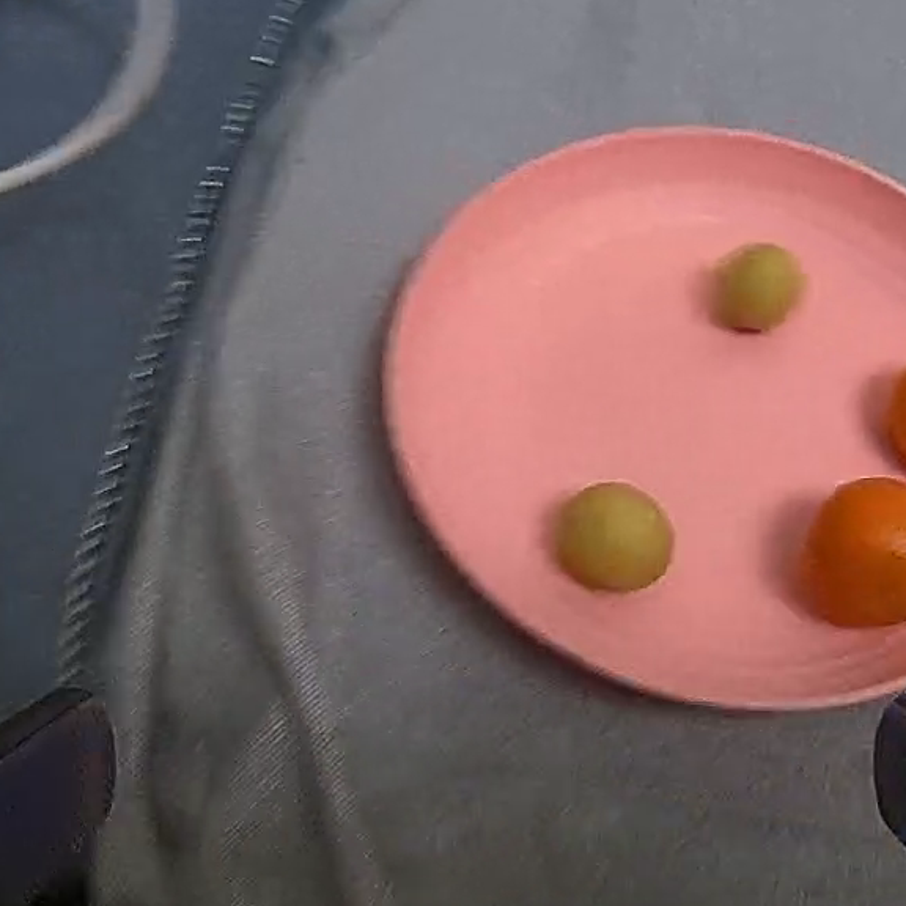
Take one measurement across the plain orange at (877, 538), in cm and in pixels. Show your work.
True span ≈ 4.1 cm
Edge pixels: (868, 628), (885, 476)
Span in the image = √((885 − 868)² + (628 − 476)²) = 153 px
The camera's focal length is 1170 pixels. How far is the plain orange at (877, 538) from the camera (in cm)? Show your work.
Distance from the camera = focal length × true span / span in the image = 1170 × 4.1 / 153 = 31.4 cm
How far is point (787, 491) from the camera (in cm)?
32.9
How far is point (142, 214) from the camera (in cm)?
29.7
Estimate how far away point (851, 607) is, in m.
0.298
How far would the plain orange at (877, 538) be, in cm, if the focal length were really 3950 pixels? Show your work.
Distance from the camera = focal length × true span / span in the image = 3950 × 4.1 / 153 = 105.8 cm
